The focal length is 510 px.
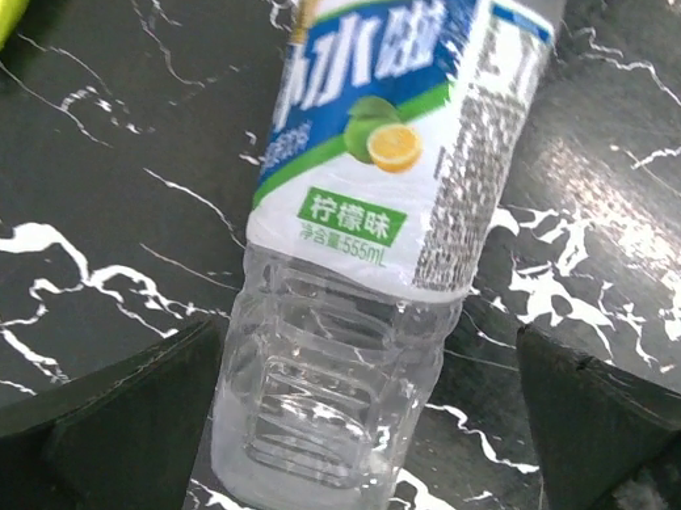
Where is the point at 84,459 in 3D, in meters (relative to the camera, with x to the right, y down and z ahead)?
(-0.040, 0.032, 0.081)

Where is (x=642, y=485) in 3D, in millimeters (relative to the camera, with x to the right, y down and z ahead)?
(50, 38, 80)

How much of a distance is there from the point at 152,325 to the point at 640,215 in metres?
0.19

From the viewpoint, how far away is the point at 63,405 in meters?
0.08

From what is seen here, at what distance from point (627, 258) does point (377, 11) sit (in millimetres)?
126

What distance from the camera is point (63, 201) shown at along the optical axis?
0.21 m

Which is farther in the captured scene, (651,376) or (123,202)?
(123,202)

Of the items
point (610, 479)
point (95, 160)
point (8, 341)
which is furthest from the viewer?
point (8, 341)

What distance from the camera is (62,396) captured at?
8.9 centimetres

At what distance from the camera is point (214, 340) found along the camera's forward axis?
14.2 centimetres

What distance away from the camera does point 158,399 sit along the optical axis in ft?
0.35

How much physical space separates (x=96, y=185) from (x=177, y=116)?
0.145ft

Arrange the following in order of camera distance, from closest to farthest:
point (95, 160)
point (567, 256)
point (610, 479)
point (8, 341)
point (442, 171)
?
point (610, 479) → point (442, 171) → point (567, 256) → point (95, 160) → point (8, 341)

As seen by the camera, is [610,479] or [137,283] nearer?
[610,479]

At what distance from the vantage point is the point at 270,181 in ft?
0.43

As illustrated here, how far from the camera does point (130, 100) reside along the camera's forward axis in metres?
0.20

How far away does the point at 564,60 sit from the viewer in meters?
0.17

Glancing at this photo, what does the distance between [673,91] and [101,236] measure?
8.52 inches

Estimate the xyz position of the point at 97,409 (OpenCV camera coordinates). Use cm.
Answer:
(-3.9, 2.5, 8.4)

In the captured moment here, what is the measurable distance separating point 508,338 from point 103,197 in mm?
167

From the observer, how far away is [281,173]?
12.8 centimetres

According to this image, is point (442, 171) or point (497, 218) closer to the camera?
point (442, 171)

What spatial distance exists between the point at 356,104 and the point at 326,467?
3.90 inches
